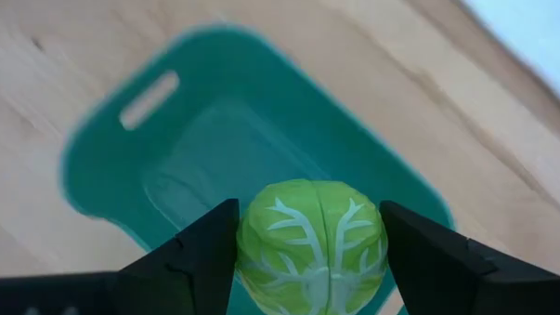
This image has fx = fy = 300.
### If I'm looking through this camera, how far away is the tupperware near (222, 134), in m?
0.180 m

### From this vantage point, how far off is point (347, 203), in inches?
3.7 in

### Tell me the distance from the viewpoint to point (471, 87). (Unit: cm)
21.0 cm

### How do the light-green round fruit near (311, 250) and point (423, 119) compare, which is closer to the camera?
The light-green round fruit near (311, 250)

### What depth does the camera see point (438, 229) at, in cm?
8.0 cm

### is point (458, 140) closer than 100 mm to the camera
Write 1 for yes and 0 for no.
0

